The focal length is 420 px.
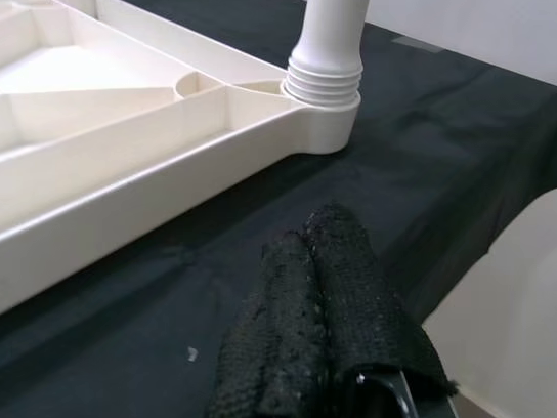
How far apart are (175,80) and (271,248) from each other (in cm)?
24.4

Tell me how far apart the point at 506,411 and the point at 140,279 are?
926mm

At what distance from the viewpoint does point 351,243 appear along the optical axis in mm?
80

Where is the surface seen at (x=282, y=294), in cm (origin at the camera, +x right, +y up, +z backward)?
(0.1, -1.4, -6.8)

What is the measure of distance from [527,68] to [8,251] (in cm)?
58.5

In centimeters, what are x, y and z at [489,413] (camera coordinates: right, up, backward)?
(44.8, -43.3, -87.9)

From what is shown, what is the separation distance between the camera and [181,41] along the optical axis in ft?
1.19

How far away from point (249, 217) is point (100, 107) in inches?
4.94

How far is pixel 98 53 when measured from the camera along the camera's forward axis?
386 millimetres

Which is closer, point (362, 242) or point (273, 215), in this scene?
point (362, 242)

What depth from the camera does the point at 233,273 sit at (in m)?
0.22

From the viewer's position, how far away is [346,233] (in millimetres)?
85

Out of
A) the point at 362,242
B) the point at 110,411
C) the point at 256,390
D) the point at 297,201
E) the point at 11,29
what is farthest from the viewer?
the point at 11,29

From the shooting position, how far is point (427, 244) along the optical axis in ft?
0.92

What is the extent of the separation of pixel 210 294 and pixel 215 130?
0.14 meters

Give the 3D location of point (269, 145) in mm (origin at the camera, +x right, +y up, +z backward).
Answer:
(-6, 43, -285)

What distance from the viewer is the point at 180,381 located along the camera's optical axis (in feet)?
0.57

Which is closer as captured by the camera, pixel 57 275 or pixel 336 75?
pixel 57 275

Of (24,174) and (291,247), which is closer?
(291,247)

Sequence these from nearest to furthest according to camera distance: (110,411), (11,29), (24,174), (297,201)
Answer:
(110,411), (24,174), (297,201), (11,29)

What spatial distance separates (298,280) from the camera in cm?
7.1

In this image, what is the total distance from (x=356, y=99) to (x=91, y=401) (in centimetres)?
25.0

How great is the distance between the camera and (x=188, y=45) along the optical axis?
0.36m
